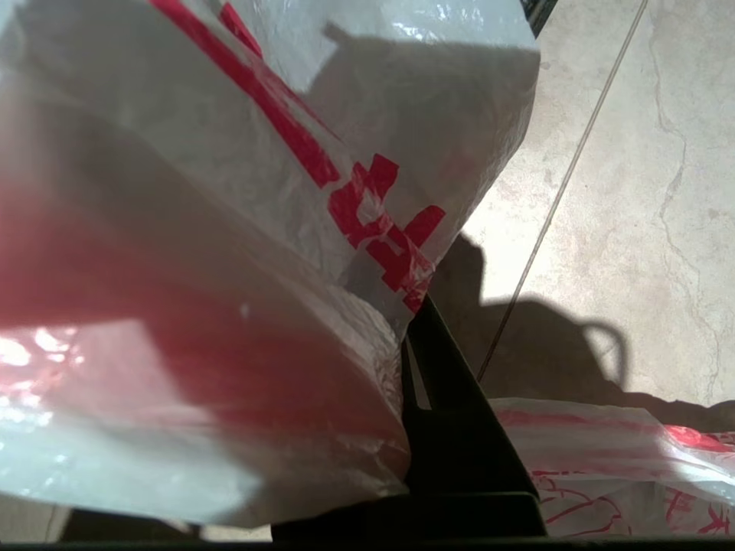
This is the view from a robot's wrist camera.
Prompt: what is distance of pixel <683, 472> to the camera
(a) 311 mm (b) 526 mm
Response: (a)

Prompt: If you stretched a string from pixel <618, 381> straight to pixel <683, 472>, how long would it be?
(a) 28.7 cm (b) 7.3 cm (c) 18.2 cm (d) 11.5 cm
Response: (b)

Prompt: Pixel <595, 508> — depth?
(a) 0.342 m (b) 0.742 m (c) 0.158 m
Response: (a)

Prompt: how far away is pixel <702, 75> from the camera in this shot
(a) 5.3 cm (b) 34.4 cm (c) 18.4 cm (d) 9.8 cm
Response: (b)

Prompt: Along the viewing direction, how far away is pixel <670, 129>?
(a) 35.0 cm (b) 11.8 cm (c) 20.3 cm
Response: (a)

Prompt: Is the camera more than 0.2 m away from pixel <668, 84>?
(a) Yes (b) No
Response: (a)

